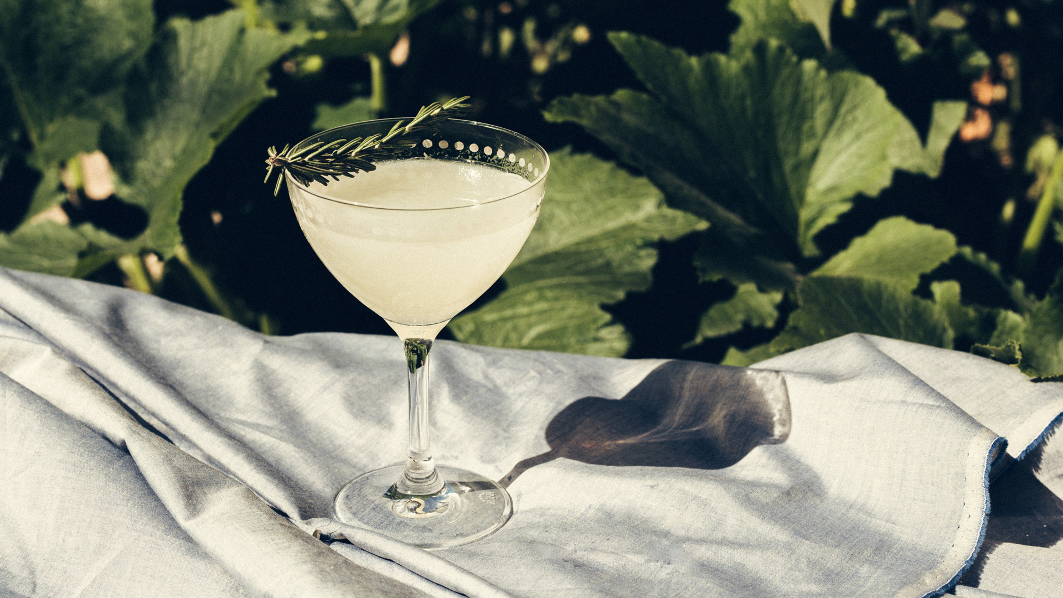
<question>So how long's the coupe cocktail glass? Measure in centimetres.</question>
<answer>15.1</answer>
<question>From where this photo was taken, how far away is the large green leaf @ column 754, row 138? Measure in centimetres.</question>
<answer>74.2</answer>
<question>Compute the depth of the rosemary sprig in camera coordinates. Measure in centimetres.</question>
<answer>50.9</answer>
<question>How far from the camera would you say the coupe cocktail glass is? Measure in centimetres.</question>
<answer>50.0</answer>
